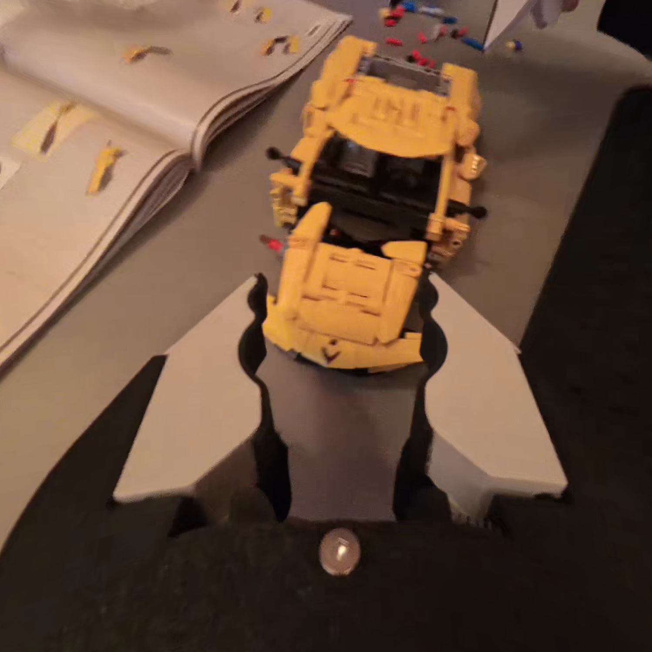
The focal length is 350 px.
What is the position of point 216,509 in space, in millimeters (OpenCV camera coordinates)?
(-20, 34, 69)

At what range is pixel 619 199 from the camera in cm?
24.7

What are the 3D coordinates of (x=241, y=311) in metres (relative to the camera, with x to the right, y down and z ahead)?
(-0.025, -0.005, 0.109)

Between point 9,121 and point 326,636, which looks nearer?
point 326,636

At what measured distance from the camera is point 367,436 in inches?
7.35

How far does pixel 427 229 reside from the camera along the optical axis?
0.628ft

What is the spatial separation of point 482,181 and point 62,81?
31.7 centimetres

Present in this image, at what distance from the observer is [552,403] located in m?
0.08

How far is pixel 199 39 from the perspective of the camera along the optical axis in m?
0.31

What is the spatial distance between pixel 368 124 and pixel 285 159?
0.169 ft

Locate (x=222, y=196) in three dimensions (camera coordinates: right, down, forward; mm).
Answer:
(-71, -91, 245)

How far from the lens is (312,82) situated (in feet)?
1.00

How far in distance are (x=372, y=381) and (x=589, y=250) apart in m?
0.18

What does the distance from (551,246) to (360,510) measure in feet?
0.74

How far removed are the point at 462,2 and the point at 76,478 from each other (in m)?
0.57

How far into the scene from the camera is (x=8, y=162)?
21.6cm

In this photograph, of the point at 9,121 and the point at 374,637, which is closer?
the point at 374,637

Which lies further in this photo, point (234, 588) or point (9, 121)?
point (9, 121)

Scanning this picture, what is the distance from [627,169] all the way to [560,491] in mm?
327

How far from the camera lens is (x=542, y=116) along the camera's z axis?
0.31 metres

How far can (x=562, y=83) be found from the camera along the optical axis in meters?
0.34
